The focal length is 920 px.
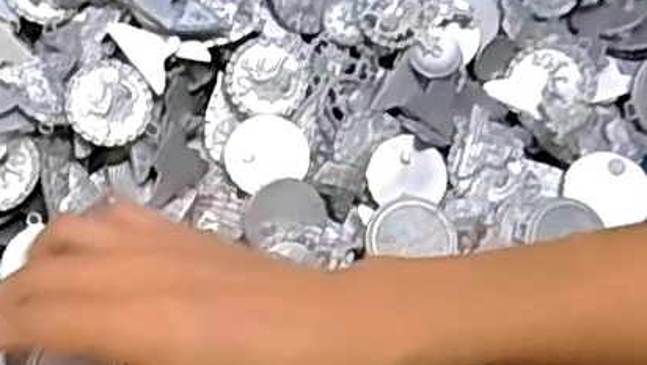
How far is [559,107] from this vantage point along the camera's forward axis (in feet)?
1.546

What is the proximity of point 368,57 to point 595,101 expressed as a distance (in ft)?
0.395

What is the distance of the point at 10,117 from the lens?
15.22 inches

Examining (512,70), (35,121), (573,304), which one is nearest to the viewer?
(573,304)

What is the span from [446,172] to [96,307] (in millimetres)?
196

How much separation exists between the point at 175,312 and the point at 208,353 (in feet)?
0.056

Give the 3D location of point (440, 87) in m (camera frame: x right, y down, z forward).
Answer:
(0.055, -0.045, 0.450)

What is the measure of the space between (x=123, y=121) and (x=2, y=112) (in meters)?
0.052

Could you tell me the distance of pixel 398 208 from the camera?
1.384 feet

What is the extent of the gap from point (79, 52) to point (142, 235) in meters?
0.120

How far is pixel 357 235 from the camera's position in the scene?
16.71 inches

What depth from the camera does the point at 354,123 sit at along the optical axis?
1.423ft

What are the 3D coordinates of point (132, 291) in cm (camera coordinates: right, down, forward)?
(-6.4, 3.6, 30.0)

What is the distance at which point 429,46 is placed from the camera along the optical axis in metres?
0.450

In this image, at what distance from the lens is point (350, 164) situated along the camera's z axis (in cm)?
42.3

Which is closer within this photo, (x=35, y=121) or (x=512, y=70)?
(x=35, y=121)

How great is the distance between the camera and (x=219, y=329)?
29.7 centimetres

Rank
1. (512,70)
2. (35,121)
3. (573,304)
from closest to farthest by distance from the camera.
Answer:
(573,304), (35,121), (512,70)

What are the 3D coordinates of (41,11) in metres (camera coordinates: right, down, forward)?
(-0.128, -0.077, 0.409)

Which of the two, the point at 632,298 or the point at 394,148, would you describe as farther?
the point at 394,148

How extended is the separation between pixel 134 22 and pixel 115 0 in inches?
0.54

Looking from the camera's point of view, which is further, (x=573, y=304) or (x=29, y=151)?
(x=29, y=151)

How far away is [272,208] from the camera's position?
1.354 feet
